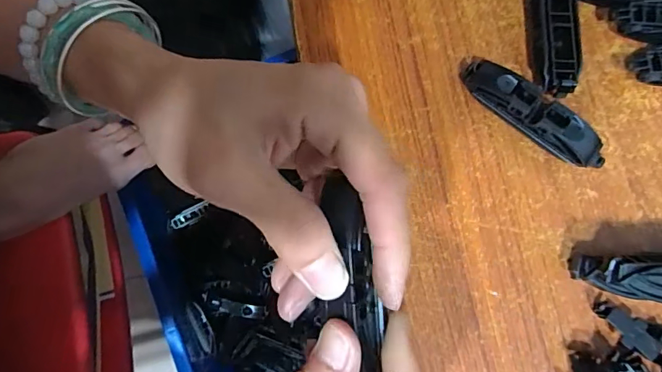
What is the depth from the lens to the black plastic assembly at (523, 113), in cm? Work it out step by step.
Edge pixels: (465, 64), (604, 163)
Physical span across the view ~ 8.8 cm
Span in the image = sqrt((604 - 465)**2 + (163 - 64)**2) = 171 px
Focal length ~ 450 px
Distance from the camera = focal length * physical span / span in the image = 450 * 8.8 / 171 = 23.2 cm
